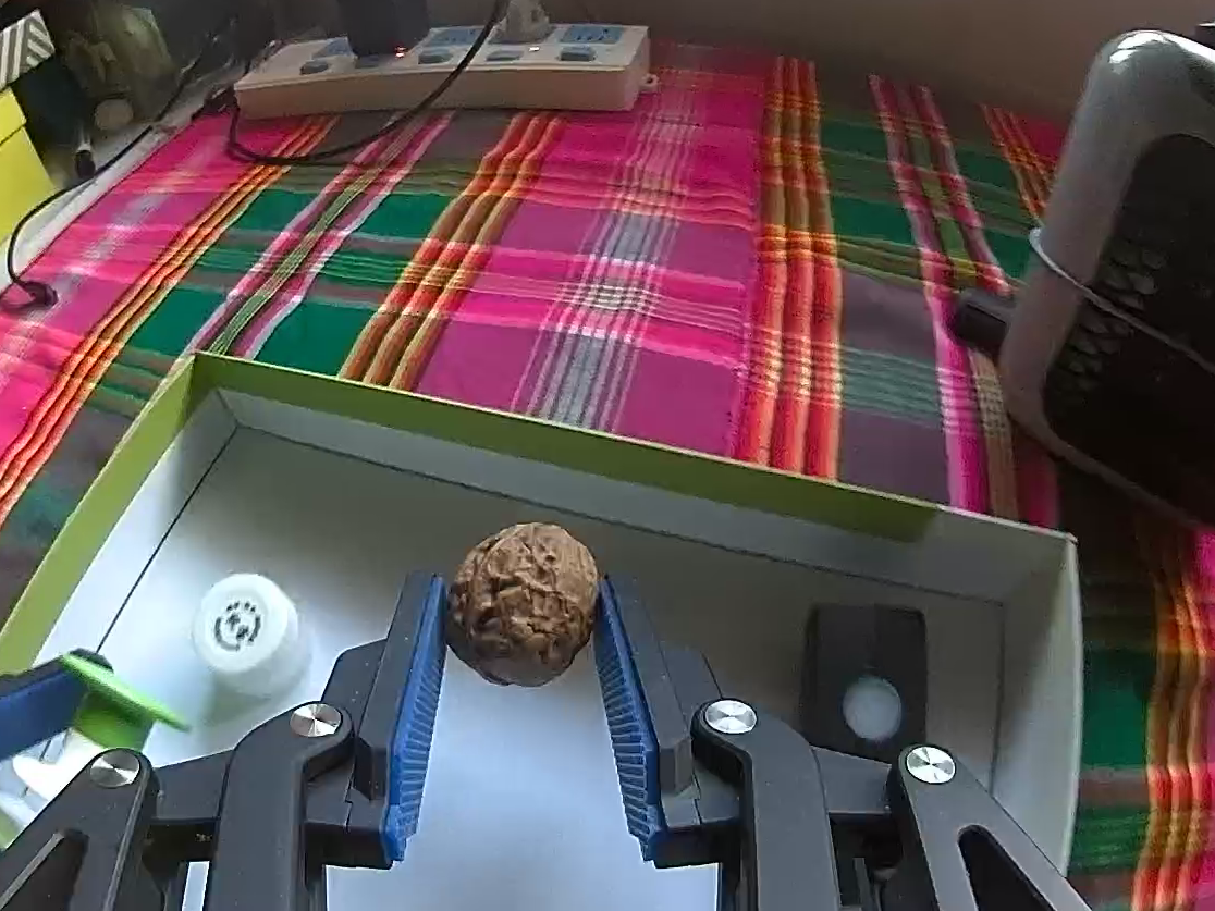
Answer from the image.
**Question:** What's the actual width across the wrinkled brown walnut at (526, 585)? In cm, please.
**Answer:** About 2.5 cm.

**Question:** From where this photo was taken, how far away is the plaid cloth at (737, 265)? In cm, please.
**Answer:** About 23.1 cm.

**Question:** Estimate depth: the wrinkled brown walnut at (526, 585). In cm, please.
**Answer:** About 10.9 cm.

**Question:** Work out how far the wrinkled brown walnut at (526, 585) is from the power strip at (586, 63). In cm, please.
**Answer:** About 28.9 cm.

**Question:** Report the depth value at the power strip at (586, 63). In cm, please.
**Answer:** About 30.6 cm.

